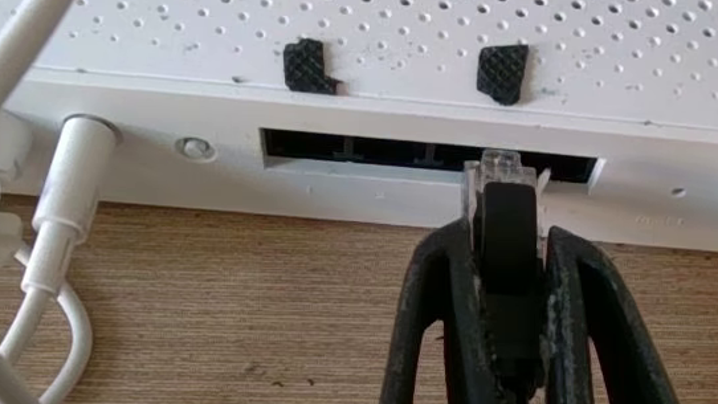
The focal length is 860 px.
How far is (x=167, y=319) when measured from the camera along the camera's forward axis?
0.15 meters

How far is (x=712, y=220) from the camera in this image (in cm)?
15.0

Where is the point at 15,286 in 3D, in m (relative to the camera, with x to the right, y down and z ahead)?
(-0.060, 0.015, 0.156)

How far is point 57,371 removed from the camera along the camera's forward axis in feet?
0.48

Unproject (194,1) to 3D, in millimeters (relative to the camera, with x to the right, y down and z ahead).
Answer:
(-26, -31, 145)

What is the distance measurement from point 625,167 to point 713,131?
0.01 metres

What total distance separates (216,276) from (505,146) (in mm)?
56

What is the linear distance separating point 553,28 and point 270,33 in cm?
4.5

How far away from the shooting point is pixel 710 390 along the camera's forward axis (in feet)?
0.47

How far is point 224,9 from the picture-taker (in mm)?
144

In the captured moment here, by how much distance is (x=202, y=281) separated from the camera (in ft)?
0.51

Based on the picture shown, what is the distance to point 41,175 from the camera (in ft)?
0.52

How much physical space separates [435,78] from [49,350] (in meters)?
0.08

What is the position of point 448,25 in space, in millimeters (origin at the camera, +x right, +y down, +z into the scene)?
(15, -28, 142)

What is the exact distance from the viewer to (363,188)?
6.02 inches

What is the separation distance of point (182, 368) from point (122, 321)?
0.047 feet

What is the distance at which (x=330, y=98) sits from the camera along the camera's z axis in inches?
5.35

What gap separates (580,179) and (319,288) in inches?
1.95
